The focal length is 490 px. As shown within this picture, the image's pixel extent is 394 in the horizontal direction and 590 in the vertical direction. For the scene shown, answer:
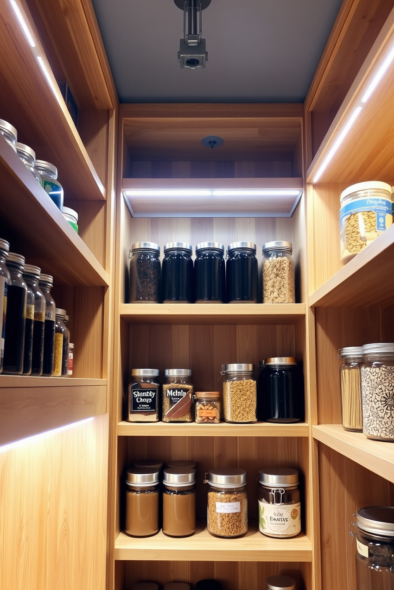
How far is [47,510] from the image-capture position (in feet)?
4.83

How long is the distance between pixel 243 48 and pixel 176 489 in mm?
1369

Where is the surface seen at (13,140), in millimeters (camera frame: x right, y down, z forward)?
(-343, -289, 934)

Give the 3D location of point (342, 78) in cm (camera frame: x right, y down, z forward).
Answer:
(44, -65, 151)

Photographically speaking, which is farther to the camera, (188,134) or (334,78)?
(188,134)

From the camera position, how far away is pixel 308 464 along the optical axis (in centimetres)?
157

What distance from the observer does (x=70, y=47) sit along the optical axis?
54.0 inches

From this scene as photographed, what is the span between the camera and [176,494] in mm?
1581

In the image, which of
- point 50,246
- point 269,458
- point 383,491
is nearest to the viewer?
point 50,246

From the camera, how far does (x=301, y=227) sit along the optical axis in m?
1.73

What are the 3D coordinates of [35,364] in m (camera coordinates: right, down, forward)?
(-0.33, 0.14, 1.00)

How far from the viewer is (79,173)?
1.44 meters

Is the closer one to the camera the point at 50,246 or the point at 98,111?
the point at 50,246

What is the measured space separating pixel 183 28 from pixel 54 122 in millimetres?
419

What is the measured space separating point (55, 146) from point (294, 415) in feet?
3.55

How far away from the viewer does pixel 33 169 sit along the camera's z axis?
103 cm

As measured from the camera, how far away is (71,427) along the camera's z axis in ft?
4.91

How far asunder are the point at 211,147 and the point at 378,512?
1364 millimetres

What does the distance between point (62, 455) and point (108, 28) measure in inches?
48.9

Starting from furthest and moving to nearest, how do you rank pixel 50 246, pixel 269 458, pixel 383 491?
pixel 269 458 → pixel 383 491 → pixel 50 246

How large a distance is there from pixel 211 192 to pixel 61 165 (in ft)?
1.75

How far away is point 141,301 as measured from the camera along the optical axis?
1.67 m

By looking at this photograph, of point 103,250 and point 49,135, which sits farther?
point 103,250
